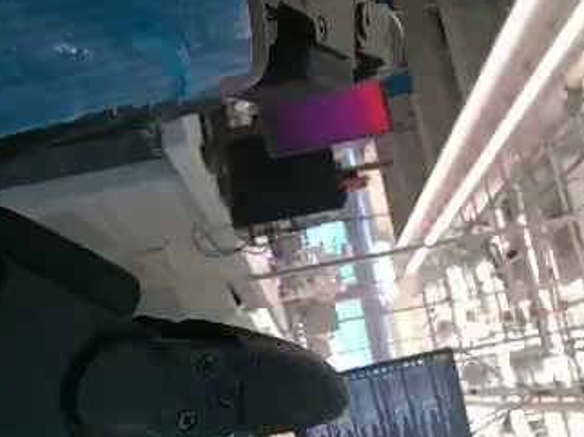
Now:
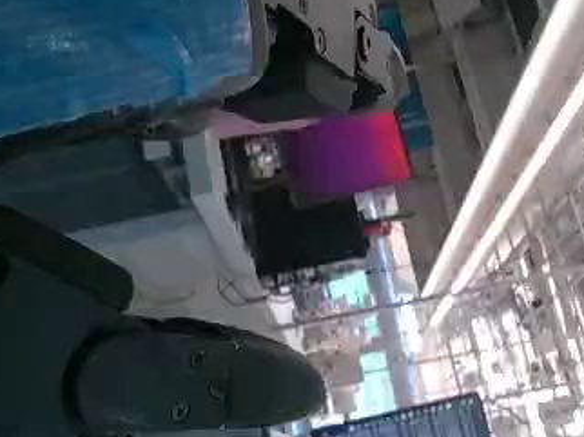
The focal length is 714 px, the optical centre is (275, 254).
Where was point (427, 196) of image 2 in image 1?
[405, 144]
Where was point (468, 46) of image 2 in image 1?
out of view
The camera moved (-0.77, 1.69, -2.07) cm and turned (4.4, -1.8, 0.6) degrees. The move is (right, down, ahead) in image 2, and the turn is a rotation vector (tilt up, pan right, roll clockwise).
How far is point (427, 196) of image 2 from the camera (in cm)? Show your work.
In image 1: (405, 144)
Lens distortion: small
Corrected for the turn = (405, 144) rotated by (-4.4, 1.8, -0.6) degrees = (426, 198)
Disparity in y = 198 − 196 = 2 px, too small to triangulate
Depth ≈ 551.3 cm
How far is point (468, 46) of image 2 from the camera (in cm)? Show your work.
In image 1: out of view, so can't triangulate
Depth ≈ 519.4 cm
